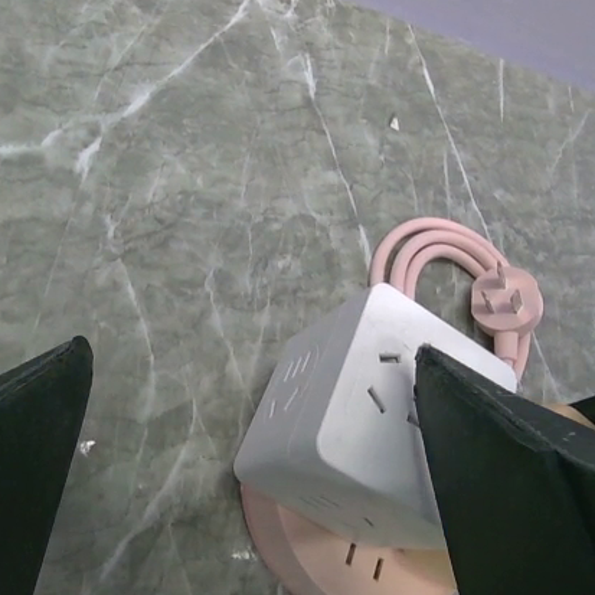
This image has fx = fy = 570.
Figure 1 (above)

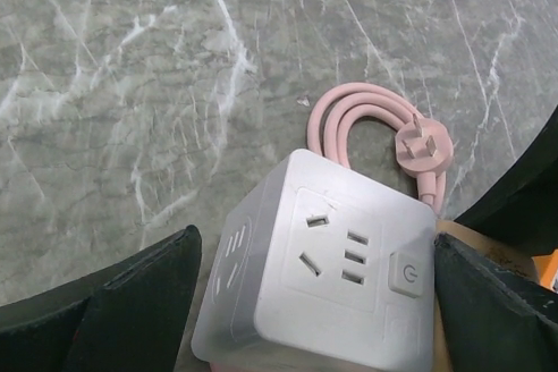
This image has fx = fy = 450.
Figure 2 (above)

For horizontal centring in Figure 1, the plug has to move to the left.
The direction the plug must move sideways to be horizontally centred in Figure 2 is left.
